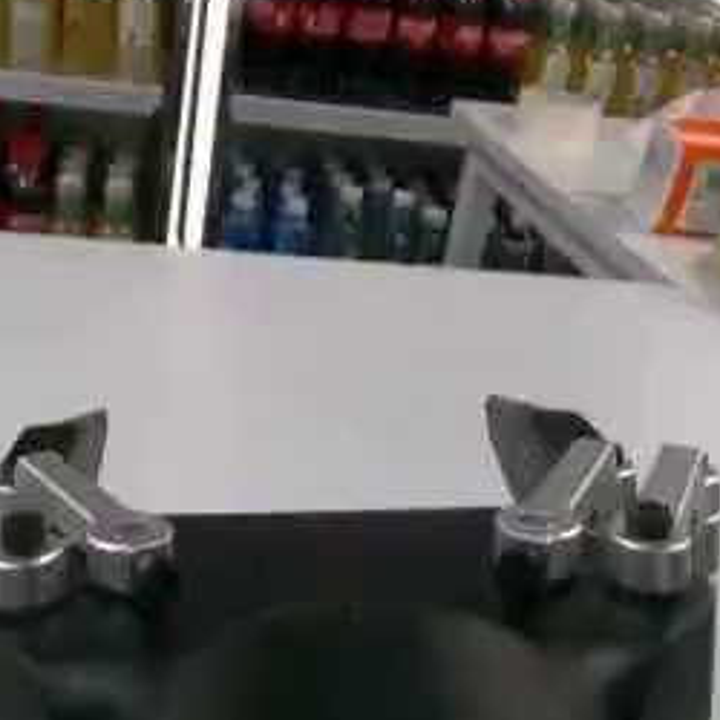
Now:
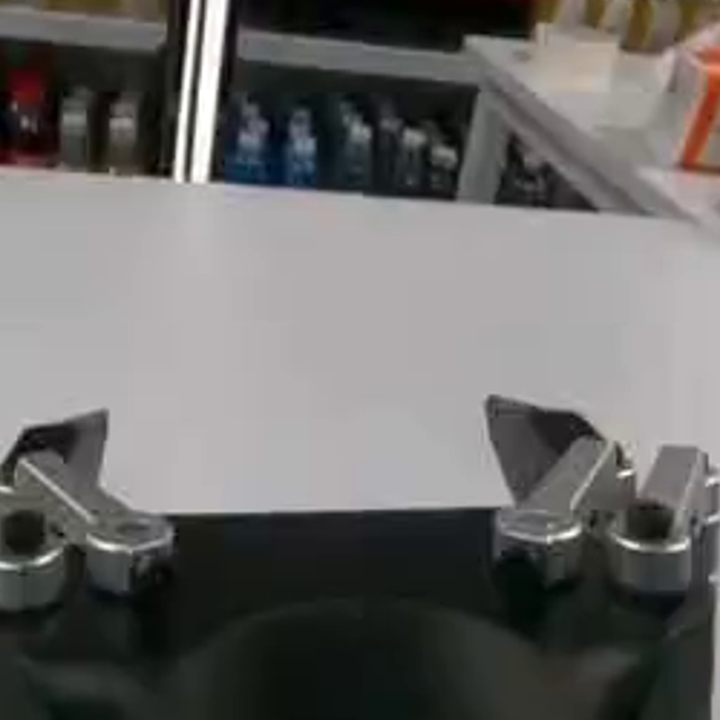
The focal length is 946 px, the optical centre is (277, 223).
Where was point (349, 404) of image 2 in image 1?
[337, 465]
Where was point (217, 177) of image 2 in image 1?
[210, 238]
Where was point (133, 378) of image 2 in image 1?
[132, 440]
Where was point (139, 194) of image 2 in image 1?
[132, 258]
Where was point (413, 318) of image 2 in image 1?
[399, 381]
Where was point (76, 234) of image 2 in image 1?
[76, 299]
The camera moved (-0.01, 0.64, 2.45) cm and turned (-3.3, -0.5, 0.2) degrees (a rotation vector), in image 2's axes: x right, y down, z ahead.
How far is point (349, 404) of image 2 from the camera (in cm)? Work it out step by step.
Same point in image 1: (337, 465)
Lens distortion: small
Corrected for the turn = (337, 465) rotated by (3.3, 0.5, -0.2) degrees = (345, 408)
Disparity in x = 345 − 349 = -4 px, too small to triangulate
Estimated depth ≈ 39.9 cm
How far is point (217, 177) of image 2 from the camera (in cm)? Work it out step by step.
Same point in image 1: (210, 238)
Lens distortion: small
Corrected for the turn = (210, 238) rotated by (3.3, 0.5, -0.2) degrees = (218, 184)
Disparity in y = 184 − 177 = 7 px, too small to triangulate
Estimated depth ≈ 128.6 cm
